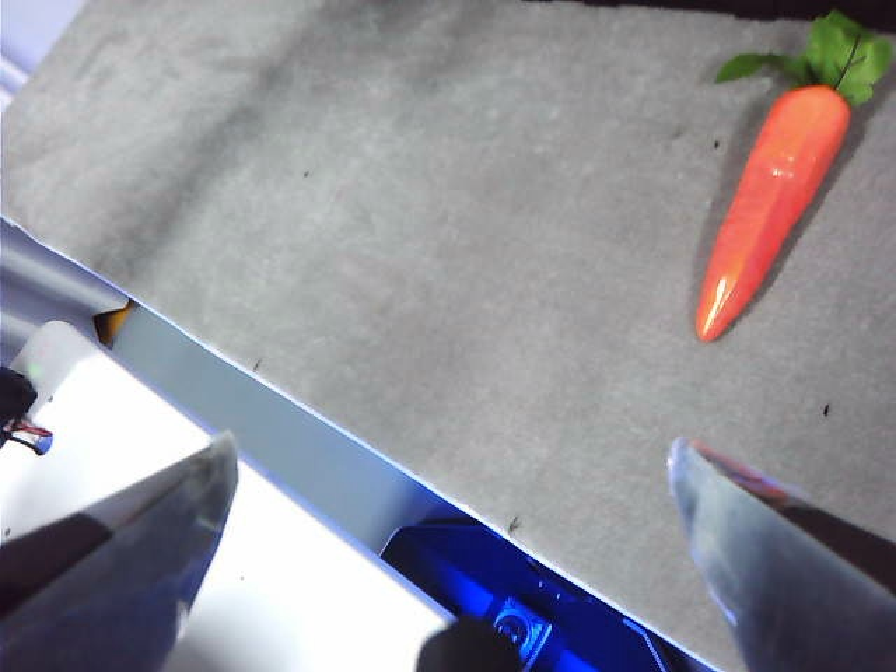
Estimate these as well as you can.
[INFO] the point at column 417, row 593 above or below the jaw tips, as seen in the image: below
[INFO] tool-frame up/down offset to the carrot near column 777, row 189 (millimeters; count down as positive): -26
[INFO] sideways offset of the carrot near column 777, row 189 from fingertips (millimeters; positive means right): 158
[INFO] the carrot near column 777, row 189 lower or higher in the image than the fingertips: higher
